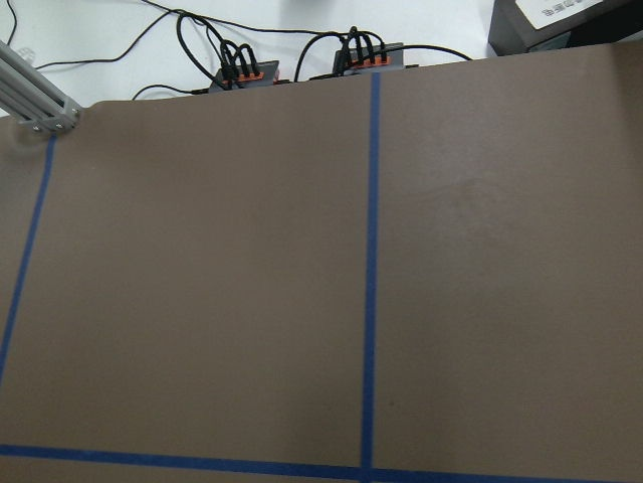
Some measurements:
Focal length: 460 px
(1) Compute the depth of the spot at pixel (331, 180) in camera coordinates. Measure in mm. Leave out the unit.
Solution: 479
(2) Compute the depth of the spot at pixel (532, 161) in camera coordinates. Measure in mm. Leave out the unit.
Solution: 439
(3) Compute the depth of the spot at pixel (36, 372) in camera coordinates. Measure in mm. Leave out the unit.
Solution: 484
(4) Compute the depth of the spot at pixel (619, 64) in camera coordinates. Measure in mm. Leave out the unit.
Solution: 449
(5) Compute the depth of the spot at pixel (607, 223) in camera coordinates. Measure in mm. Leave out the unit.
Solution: 407
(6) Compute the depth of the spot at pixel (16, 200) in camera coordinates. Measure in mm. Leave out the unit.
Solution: 563
